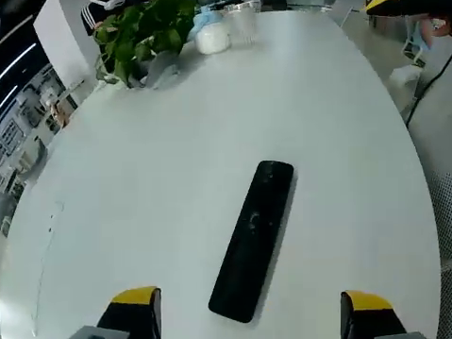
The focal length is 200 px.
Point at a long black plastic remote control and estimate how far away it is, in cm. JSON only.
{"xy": [237, 290], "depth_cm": 14.2}
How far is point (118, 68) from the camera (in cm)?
35.9
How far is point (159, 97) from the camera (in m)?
0.36
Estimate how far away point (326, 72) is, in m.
0.31
